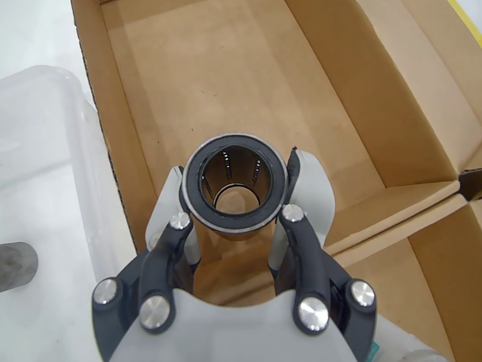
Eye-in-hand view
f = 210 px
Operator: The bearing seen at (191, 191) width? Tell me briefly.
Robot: The true width of the bearing seen at (191, 191) is 5.2 cm.
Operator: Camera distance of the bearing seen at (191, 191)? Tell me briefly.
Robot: The estimated depth of the bearing seen at (191, 191) from the camera is 10.5 cm.
